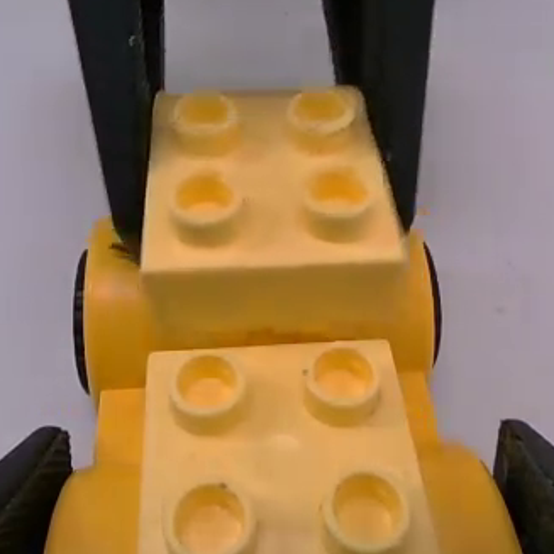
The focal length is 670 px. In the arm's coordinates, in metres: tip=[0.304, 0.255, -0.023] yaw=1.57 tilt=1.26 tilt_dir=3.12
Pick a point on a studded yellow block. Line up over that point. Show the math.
Studded yellow block: pixel (285, 468)
Where the gripper would land: (281, 466)
Gap right in the picture ≈ -0.001 m
Gap up in the picture ≈ -0.011 m
Picture right, in the arm's axes = (cos(yaw), sin(yaw)) = (cos(1.57), sin(1.57)) = (0.001, 1.000)
Picture up, in the arm's axes = (-sin(yaw), cos(yaw)) = (-1.000, 0.001)
Move = gap right · picture right + gap up · picture up = -0.001 · (0.001, 1.000) + (-0.011) · (-1.000, 0.001) = (0.011, -0.001) m
Target = tip + move = (0.304, 0.255) + (0.011, -0.001) = (0.315, 0.254) m
Length of the move = √(0.011² + (-0.001)²) = 0.011 m
Lined up already (within 0.02 m)? 0.011 < 0.02, so yes
